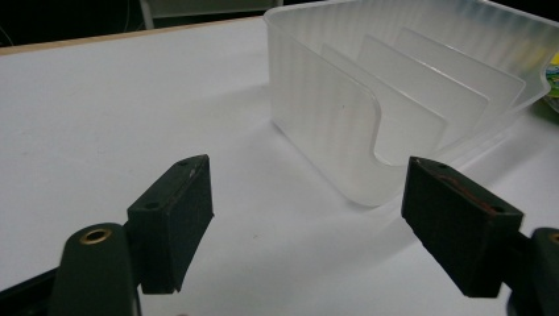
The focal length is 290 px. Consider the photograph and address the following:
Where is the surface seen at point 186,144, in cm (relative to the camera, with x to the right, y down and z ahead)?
(-7.7, -1.2, 23.6)

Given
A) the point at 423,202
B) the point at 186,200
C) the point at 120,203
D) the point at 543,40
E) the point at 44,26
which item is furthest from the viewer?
the point at 44,26

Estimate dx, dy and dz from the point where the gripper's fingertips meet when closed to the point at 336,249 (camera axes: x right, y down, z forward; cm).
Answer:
(2.6, 5.0, 6.6)

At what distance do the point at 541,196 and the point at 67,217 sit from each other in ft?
1.136

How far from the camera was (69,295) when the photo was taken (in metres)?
0.046

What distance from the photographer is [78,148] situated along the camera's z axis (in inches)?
8.78

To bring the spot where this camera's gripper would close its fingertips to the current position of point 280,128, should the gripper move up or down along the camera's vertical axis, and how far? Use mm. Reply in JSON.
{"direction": "up", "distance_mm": 34}

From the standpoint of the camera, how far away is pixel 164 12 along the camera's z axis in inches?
58.34

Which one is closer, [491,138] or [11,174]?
[11,174]

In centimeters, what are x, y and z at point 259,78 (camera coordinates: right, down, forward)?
(-2.3, -8.9, 31.9)

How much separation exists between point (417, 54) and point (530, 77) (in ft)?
0.329

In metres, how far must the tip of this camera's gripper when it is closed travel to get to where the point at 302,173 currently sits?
0.111

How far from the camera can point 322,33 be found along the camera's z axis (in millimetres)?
244

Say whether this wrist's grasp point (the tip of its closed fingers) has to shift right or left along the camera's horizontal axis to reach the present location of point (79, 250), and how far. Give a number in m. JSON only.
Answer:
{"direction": "left", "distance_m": 0.050}

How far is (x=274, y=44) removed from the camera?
0.666ft

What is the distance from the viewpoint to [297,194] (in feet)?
0.684

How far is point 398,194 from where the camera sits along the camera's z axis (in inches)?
8.19

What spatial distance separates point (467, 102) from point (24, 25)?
1.814m

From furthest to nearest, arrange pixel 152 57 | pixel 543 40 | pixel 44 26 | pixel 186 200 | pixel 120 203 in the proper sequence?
pixel 44 26, pixel 152 57, pixel 543 40, pixel 120 203, pixel 186 200

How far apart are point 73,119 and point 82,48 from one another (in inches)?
5.57

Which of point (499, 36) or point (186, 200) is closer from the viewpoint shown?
point (186, 200)

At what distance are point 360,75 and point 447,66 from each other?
10.1 centimetres

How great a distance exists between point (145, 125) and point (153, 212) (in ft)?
0.689

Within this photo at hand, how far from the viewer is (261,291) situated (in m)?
0.158

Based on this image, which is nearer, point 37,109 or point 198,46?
point 37,109

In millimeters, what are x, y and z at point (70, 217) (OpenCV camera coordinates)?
(-133, 38, 180)

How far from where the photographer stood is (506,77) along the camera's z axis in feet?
0.752
